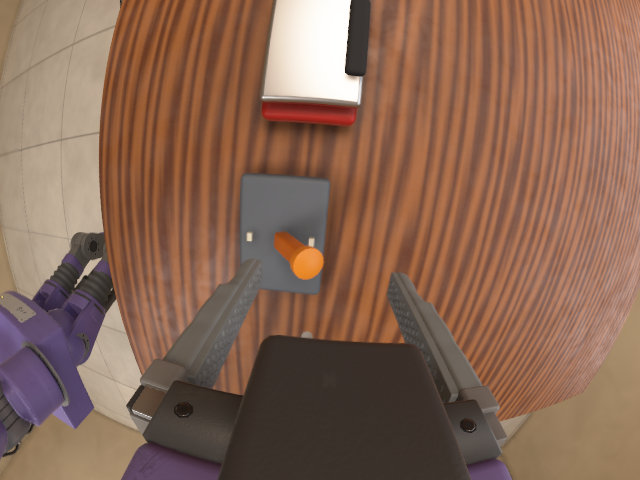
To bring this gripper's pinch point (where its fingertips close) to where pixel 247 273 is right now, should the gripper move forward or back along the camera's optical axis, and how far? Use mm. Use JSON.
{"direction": "back", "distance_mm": 24}

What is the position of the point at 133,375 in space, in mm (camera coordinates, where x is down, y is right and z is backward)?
(986, -1358, -1451)

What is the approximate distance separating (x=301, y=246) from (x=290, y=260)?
16 mm

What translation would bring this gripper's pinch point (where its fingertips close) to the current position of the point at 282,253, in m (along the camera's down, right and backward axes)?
(-0.010, -0.042, -0.103)

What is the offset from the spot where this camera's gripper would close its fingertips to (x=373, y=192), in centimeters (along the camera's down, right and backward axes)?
(-7.9, 5.8, -13.7)

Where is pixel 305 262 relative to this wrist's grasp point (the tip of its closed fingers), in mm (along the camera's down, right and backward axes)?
(-5, -16, -63)

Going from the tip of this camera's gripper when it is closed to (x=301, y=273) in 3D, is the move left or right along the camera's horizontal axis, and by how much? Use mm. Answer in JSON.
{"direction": "left", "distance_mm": 20}

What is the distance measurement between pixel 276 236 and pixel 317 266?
6.9cm

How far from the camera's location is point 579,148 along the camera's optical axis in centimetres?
26.7

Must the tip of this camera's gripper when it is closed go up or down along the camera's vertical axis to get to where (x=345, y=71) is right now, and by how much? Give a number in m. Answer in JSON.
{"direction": "up", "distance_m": 0.179}

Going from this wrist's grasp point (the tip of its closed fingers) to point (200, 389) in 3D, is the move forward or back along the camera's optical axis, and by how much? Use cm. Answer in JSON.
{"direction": "back", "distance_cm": 11.3}

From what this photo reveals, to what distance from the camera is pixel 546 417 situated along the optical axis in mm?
1366

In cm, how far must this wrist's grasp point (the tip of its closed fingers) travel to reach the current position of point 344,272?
17.1

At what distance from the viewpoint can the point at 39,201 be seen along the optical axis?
107.1 centimetres

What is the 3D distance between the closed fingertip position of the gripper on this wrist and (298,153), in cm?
17.7

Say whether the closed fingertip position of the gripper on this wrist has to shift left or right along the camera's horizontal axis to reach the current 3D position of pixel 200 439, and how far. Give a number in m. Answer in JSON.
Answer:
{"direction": "left", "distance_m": 0.028}

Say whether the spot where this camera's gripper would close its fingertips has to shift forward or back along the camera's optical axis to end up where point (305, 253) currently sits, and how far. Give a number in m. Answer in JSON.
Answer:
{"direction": "forward", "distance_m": 0.063}

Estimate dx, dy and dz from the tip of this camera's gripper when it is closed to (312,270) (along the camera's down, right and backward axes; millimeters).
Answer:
(3, -10, -69)

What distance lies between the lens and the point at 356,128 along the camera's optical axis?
282mm
